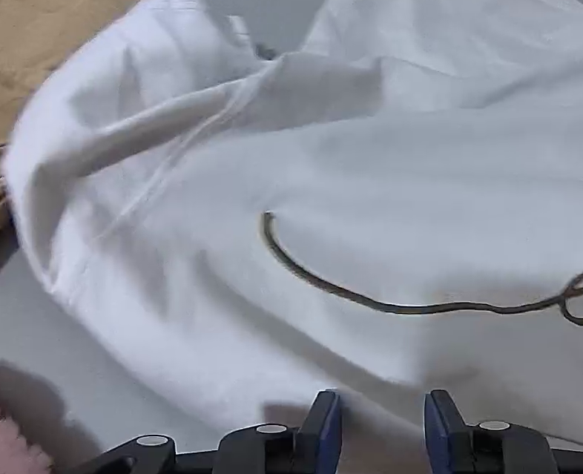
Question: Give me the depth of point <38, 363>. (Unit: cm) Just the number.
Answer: 20.5

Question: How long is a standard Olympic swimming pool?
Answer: An Olympic pool is 50 metres long.

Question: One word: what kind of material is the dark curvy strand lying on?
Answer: Fabric

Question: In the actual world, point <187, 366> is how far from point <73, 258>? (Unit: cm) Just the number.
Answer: 5.9

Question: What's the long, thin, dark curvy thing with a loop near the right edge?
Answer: A cord or string

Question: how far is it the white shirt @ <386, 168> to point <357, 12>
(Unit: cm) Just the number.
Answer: 15.2

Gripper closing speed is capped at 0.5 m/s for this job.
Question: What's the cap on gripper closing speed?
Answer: 0.5 m/s

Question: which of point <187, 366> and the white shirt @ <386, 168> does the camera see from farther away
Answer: white shirt @ <386, 168>

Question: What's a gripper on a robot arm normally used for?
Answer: It's used to grasp, hold and move objects.

